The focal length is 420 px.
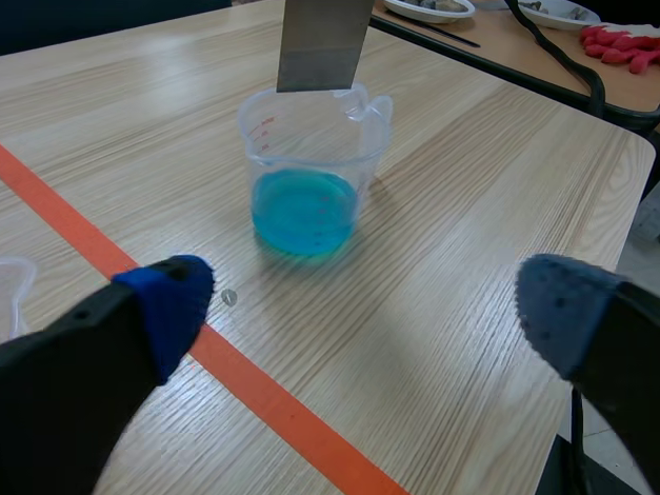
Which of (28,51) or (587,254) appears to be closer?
(587,254)

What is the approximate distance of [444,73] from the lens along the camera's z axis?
55.1 cm

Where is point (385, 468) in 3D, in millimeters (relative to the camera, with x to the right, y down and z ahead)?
(27, 109, 201)

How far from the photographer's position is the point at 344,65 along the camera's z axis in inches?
8.68

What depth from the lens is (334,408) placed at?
0.720 ft

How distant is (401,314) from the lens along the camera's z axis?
0.878ft

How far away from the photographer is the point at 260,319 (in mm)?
252

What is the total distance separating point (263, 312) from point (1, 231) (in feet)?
0.62

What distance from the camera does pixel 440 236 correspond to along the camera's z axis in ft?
1.06

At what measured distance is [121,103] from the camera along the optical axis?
40.7cm

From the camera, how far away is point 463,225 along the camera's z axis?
1.103 ft

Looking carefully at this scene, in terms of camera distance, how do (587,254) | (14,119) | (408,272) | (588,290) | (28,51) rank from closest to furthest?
(588,290), (408,272), (587,254), (14,119), (28,51)

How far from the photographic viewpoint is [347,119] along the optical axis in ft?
0.96

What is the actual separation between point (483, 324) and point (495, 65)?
1.543 feet

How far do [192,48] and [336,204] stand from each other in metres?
0.38

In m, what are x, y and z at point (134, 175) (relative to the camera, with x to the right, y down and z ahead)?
(-0.158, -0.058, 0.334)

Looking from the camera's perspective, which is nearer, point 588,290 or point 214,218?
point 588,290

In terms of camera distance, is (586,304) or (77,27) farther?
(77,27)

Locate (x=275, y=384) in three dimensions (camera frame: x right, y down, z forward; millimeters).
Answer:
(-30, 75, 225)

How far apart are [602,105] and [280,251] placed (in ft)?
1.60

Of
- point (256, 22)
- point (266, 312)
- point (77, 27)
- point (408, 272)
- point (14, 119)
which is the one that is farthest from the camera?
point (256, 22)

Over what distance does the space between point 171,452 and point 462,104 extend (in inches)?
18.22

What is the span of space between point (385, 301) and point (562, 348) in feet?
0.59
